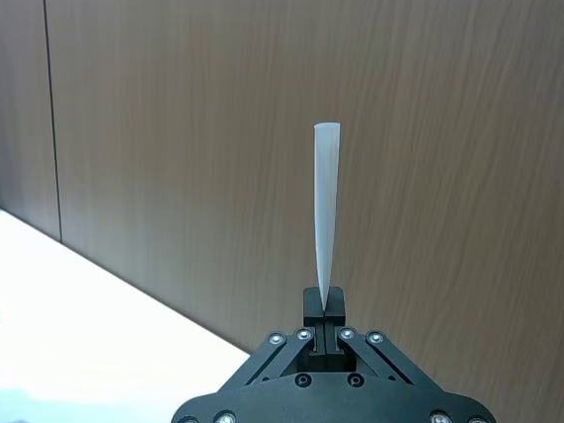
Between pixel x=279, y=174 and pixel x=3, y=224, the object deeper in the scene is pixel x=3, y=224.
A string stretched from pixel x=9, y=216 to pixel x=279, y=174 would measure 656 mm.
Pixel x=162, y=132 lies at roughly 486 mm from the camera.
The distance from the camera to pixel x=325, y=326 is 144 mm.
